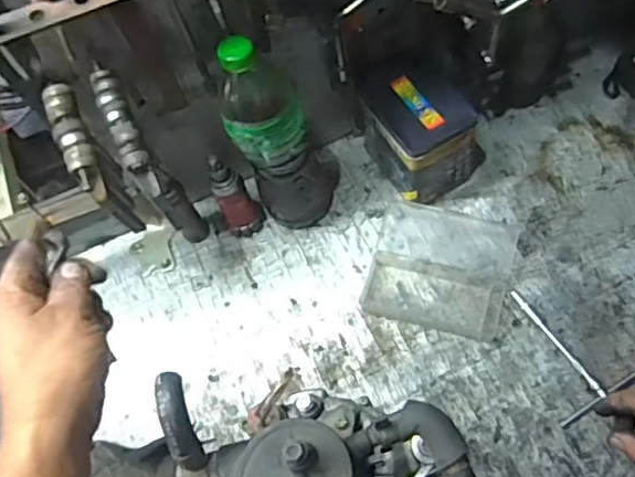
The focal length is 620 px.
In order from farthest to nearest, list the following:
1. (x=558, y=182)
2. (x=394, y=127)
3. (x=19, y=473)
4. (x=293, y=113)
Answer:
1. (x=558, y=182)
2. (x=394, y=127)
3. (x=293, y=113)
4. (x=19, y=473)

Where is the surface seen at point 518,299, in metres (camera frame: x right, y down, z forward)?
(0.238, 0.073, 0.710)

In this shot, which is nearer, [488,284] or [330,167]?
[488,284]

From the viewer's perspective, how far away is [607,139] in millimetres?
789

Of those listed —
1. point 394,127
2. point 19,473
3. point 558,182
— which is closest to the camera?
point 19,473

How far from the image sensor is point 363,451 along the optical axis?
441mm

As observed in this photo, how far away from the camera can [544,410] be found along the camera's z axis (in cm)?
65.3

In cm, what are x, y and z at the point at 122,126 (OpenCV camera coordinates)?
(-16.1, -9.4, 56.3)

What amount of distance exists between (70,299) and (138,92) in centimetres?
25.8

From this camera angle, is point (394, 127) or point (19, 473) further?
point (394, 127)

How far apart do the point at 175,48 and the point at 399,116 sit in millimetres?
241

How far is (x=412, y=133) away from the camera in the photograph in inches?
27.09

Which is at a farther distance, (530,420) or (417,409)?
(530,420)

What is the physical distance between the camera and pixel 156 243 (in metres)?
0.82

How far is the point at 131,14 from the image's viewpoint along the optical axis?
55.8 centimetres

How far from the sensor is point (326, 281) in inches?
29.90

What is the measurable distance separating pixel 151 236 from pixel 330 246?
0.23 meters

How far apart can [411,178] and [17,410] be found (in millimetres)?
463

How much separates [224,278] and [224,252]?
35 mm

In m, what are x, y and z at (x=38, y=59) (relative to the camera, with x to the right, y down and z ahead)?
(-0.229, -0.149, 0.569)

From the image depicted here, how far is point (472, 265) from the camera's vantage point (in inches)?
29.10

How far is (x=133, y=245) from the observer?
2.689 feet

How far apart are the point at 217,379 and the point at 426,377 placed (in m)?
0.23
